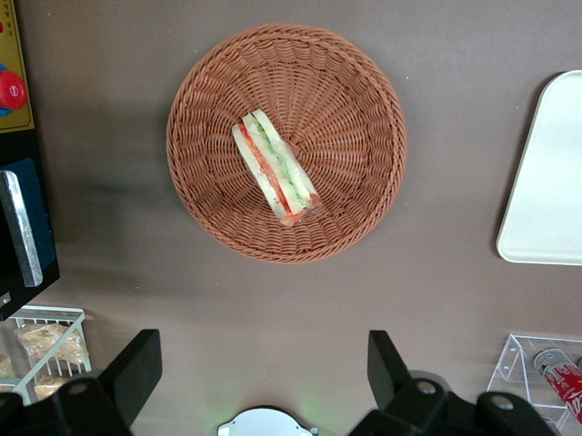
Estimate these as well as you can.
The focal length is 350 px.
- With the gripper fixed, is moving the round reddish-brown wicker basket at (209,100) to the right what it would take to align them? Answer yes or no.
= Yes.
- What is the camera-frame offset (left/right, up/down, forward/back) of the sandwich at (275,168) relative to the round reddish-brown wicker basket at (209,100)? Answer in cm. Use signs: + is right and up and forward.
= 8.5, -9.2, -4.0
